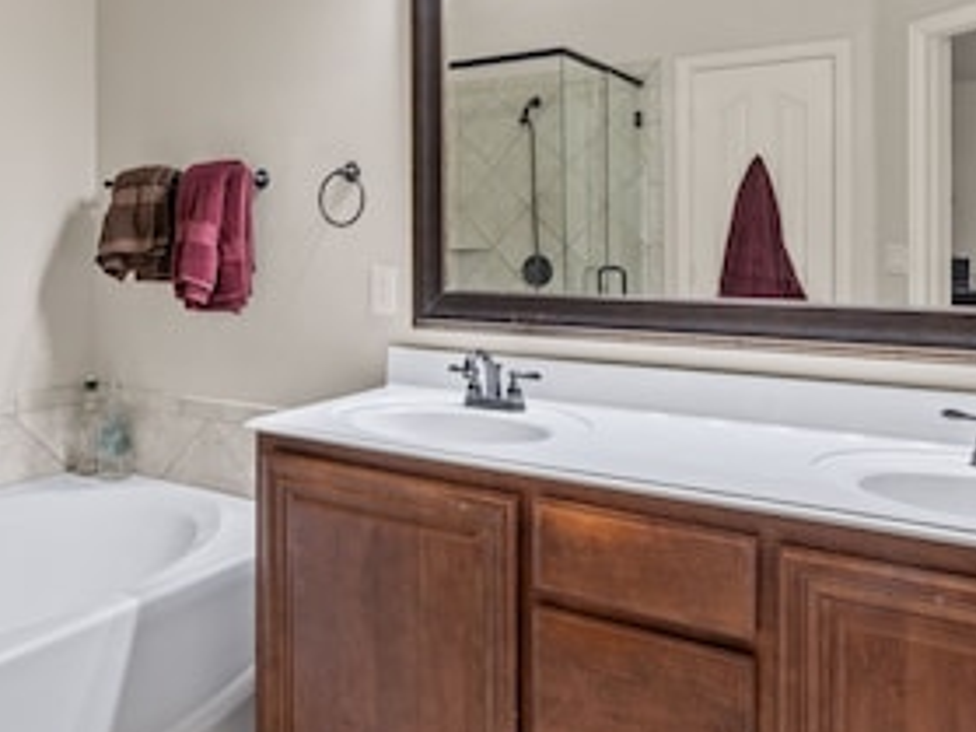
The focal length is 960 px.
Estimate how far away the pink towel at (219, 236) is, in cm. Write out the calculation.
Endpoints: (216, 160), (211, 312)
Actual size ≈ 39.5 cm
Size in the image = √((216 - 211)² + (312 - 160)²) = 152 px
Distance = focal length × actual size / size in the image = 960 × 39.5 / 152 = 249.5 cm
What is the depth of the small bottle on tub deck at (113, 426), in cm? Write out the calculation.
Endpoints: (116, 387), (116, 477)
Actual size ≈ 26.1 cm
Size in the image = 477 - 387 = 90 px
Distance = focal length × actual size / size in the image = 960 × 26.1 / 90 = 278.4 cm
